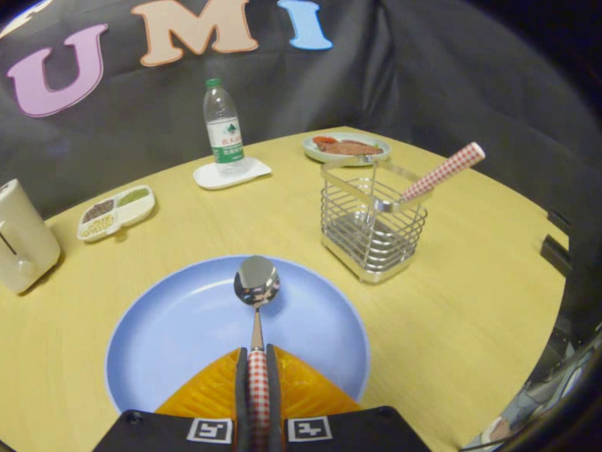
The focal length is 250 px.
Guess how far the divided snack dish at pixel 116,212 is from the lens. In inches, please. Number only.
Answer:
13.7
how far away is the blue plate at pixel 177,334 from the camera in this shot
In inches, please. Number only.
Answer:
7.0
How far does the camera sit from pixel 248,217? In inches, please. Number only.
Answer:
13.5
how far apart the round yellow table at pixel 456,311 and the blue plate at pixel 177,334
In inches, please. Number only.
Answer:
10.2
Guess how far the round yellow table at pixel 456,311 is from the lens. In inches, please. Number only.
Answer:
7.8
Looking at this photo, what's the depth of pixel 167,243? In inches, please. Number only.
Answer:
11.7
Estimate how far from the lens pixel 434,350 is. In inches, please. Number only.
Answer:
6.6
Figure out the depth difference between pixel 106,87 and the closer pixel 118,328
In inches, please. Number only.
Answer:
9.2
